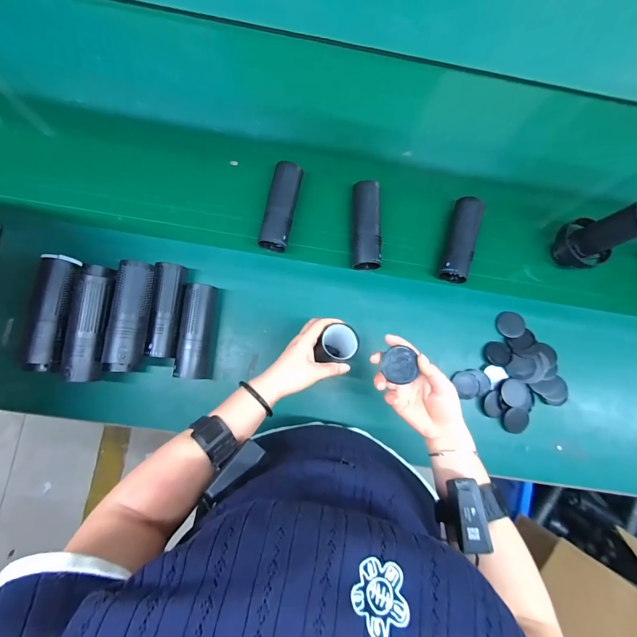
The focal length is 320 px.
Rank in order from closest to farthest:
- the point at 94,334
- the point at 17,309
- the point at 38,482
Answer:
the point at 94,334
the point at 17,309
the point at 38,482

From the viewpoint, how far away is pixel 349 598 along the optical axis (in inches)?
7.40

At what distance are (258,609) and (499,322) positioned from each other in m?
0.624

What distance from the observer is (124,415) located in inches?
22.78

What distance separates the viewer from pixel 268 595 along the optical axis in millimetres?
177

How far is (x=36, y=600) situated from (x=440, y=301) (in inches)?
25.58

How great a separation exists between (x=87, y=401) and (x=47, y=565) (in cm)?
40.2

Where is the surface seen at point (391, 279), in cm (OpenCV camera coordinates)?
(14.5, -7.7, 64.0)

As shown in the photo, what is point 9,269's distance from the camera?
58.4 centimetres

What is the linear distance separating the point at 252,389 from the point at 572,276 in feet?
2.637

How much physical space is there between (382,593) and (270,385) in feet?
0.841

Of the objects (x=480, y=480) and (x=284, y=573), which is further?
(x=480, y=480)

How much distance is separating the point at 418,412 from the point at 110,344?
1.525ft

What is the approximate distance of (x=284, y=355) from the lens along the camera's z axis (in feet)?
1.436

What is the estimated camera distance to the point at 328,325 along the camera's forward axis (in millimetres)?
454

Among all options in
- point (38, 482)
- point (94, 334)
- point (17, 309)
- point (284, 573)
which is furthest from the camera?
point (38, 482)

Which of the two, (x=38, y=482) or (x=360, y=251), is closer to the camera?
(x=360, y=251)

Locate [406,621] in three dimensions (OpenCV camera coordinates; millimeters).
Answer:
(51, 176, 187)

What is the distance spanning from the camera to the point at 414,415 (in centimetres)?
43.0

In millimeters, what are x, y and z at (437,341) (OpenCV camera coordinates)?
(236, 45, 639)

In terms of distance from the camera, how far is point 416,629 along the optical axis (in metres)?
0.184

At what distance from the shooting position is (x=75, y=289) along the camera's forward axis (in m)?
0.495

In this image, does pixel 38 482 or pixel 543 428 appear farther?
pixel 38 482
